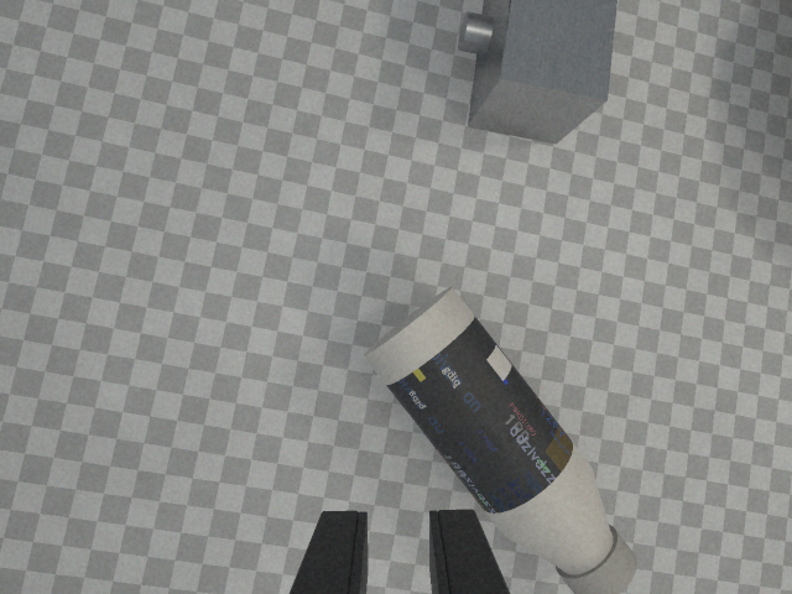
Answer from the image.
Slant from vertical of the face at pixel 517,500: 59 degrees
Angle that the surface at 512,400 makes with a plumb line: 64 degrees
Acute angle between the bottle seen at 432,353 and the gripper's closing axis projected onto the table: 52 degrees
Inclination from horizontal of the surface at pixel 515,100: 90 degrees
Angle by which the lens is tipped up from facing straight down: 9 degrees
